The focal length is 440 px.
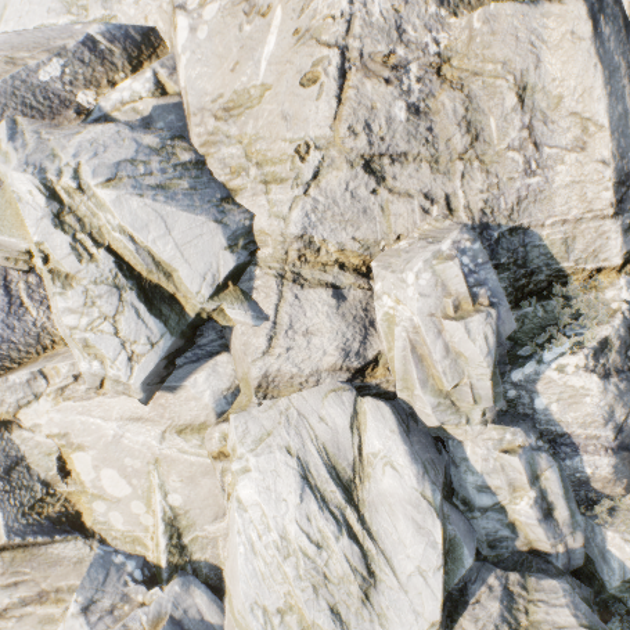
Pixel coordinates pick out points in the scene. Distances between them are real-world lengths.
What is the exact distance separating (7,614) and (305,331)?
33.2ft

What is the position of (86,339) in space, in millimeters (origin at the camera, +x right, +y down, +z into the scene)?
(-4873, 577, 9596)

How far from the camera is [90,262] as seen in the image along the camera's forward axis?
946cm

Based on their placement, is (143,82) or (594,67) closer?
(594,67)

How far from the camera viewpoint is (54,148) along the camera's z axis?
33.4ft

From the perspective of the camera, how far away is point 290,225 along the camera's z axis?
976 cm

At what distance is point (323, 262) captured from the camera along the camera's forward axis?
995 cm

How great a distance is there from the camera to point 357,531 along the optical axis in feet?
28.9

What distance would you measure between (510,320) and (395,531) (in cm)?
492

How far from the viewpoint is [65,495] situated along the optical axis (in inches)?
409

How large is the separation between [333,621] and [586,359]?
7614mm

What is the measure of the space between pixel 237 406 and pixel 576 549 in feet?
27.3

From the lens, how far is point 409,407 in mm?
9710

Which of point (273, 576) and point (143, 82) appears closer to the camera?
point (273, 576)

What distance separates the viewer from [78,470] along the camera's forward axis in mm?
10353

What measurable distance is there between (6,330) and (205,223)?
5.58m

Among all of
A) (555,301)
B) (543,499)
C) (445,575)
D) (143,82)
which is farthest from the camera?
(143,82)

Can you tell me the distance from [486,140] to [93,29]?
967 centimetres

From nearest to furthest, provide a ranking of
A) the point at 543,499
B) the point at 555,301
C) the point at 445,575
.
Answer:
the point at 445,575
the point at 543,499
the point at 555,301

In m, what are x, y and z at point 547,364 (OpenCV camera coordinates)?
(5.10, 1.12, 9.50)

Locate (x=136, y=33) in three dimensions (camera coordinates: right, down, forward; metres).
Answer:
(-4.32, -6.77, 11.53)

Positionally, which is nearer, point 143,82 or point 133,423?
point 133,423

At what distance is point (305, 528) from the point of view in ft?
28.8
